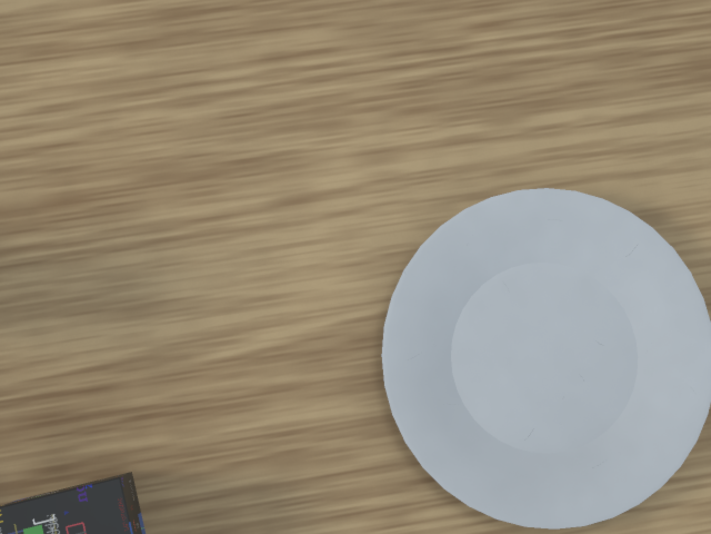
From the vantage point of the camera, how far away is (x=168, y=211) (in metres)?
0.760

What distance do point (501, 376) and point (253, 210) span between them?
182 millimetres

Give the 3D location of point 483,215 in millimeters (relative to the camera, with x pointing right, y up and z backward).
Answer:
(78, 31, -760)

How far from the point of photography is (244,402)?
0.750 m

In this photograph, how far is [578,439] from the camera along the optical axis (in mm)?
761

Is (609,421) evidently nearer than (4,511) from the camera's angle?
No

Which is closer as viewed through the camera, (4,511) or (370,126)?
(4,511)

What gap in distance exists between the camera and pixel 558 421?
2.498 feet

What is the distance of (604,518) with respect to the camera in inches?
29.23

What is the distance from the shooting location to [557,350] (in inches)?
30.19

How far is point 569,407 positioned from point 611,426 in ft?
0.094

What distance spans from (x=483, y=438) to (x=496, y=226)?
12.9 cm

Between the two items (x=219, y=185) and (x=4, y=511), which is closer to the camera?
(x=4, y=511)

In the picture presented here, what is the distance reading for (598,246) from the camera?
771 millimetres

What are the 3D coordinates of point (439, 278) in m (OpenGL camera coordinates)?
(0.051, -0.007, -0.757)

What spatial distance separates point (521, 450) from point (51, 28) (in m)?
0.386

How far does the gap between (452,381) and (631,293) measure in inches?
4.90

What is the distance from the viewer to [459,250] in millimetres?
760

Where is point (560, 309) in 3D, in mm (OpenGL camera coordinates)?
(127, -26, -770)

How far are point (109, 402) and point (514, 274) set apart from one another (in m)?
0.258

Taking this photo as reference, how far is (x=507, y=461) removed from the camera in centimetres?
75.2
